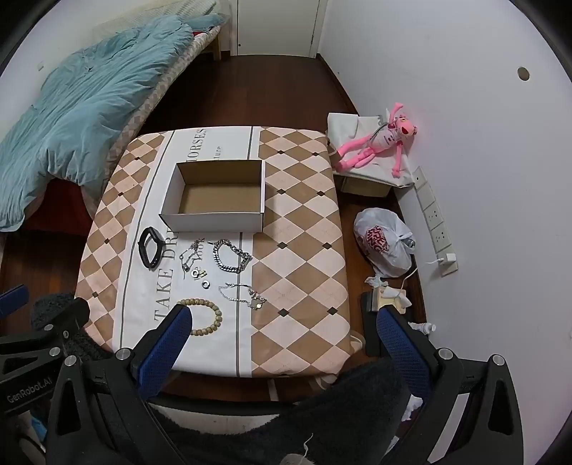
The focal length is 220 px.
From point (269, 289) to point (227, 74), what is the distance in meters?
1.99

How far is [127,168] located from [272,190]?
396mm

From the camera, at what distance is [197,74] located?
147.7cm

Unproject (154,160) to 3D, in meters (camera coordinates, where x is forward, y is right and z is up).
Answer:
(0.463, -0.331, 0.212)

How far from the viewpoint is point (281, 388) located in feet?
2.06

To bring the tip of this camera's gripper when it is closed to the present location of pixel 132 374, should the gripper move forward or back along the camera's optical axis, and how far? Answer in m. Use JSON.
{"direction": "back", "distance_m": 0.074}

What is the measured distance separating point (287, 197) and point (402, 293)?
57.8cm

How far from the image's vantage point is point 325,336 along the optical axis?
0.34 metres

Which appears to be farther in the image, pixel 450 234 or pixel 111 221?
pixel 450 234

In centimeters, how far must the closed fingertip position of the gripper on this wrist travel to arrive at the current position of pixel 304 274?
25.9

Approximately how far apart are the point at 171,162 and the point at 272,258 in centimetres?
34.6

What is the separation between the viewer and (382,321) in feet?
0.32

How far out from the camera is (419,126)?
686mm

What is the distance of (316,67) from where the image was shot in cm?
168.8

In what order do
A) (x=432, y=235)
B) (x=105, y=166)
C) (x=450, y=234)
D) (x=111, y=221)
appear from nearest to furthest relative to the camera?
1. (x=111, y=221)
2. (x=105, y=166)
3. (x=450, y=234)
4. (x=432, y=235)

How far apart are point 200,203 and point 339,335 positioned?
36.4 cm

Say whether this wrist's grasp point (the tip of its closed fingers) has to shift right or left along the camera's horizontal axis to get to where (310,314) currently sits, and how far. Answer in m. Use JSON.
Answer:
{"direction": "right", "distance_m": 0.044}

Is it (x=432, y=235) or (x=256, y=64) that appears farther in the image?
(x=256, y=64)

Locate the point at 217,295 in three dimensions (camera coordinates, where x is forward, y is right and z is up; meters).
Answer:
(0.356, -0.114, -0.089)

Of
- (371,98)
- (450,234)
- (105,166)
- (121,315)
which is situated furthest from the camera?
(371,98)

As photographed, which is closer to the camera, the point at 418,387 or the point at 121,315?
the point at 418,387

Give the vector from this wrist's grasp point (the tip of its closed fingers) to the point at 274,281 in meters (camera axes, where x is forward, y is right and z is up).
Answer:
(0.247, -0.018, -0.029)

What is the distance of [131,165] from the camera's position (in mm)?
452

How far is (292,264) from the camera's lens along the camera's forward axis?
1.282 ft

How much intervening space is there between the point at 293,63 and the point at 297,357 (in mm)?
2424

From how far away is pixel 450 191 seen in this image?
0.59 m

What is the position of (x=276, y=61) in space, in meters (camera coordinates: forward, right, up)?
(1.678, -0.080, 1.853)
